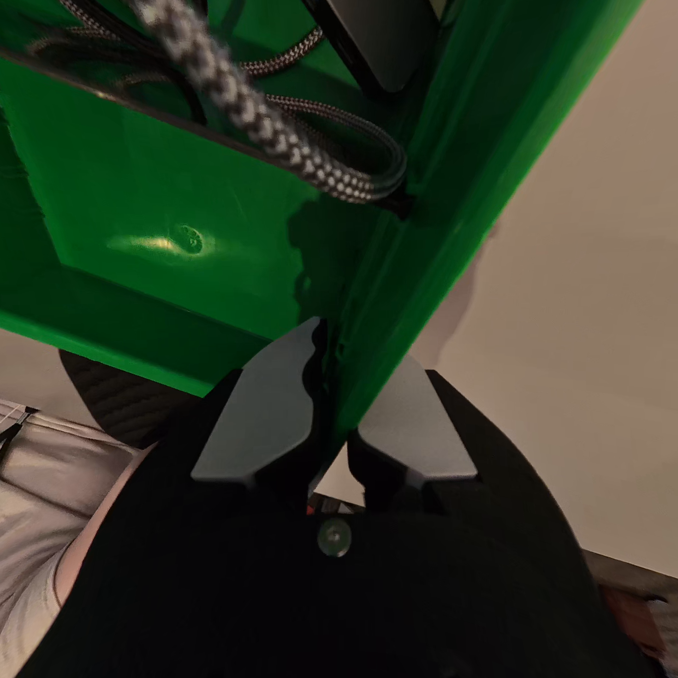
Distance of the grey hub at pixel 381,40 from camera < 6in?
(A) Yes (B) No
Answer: (A) Yes
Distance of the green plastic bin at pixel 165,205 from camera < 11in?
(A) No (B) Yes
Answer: (B) Yes
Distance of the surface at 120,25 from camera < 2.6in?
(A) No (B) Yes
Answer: (A) No
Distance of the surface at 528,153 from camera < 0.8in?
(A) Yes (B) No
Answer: (B) No
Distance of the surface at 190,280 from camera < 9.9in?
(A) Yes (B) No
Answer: (A) Yes
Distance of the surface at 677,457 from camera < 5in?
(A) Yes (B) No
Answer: (B) No
